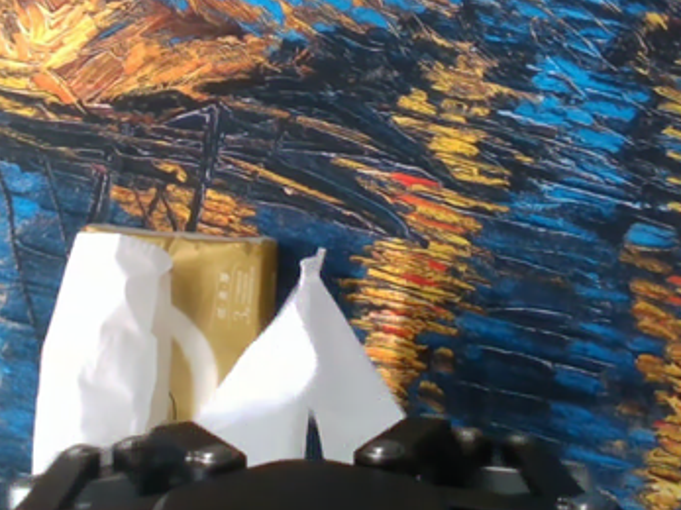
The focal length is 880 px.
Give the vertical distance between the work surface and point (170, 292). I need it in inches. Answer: 2.5 in
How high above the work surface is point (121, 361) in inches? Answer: 3.4 in
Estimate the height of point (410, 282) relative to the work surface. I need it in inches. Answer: 0.0 in
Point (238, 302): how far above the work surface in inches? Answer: 2.0 in
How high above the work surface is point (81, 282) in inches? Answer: 3.4 in
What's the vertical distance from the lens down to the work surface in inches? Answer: 17.5 in
